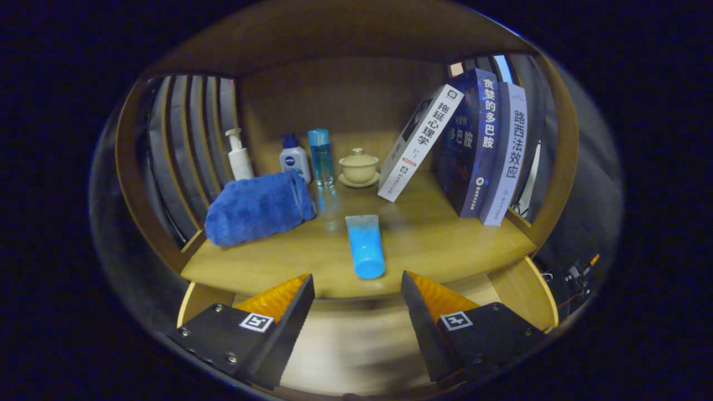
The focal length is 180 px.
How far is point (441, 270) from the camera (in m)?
0.180
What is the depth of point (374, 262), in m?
0.163
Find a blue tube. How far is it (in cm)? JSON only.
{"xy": [366, 245], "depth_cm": 18.1}
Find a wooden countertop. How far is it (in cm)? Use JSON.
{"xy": [445, 245], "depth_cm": 21.5}
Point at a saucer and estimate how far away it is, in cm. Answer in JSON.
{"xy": [364, 185], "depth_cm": 36.9}
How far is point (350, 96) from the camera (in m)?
0.344
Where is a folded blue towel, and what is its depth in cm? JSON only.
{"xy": [259, 207], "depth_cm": 22.2}
